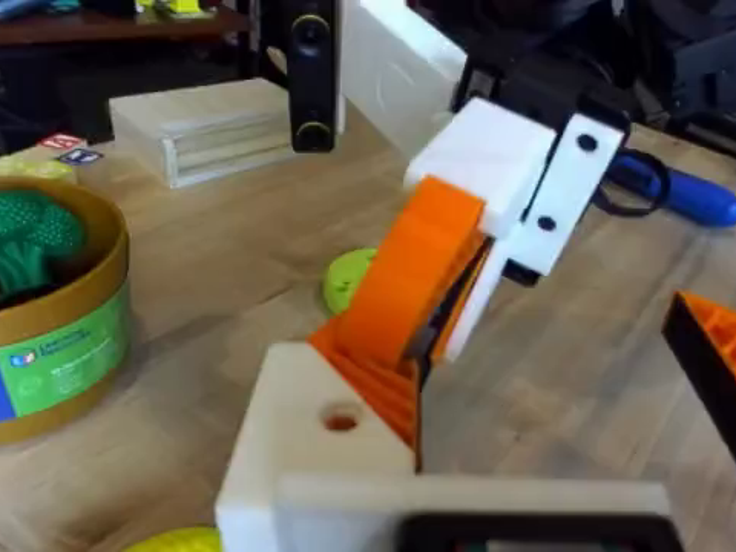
From where this photo was taken, how far away is the bare white holder near <321, 445>? [metres] Tell me briefly.
=> Around 0.100 metres.
From this vantage point, how far off is point <224, 203>? [metres] Tell me briefly.
=> 0.568 metres or so.
Check which of point <282, 503> and point <243, 350> is farther from the camera. Tell me briefly.
=> Point <243, 350>, I'd say.
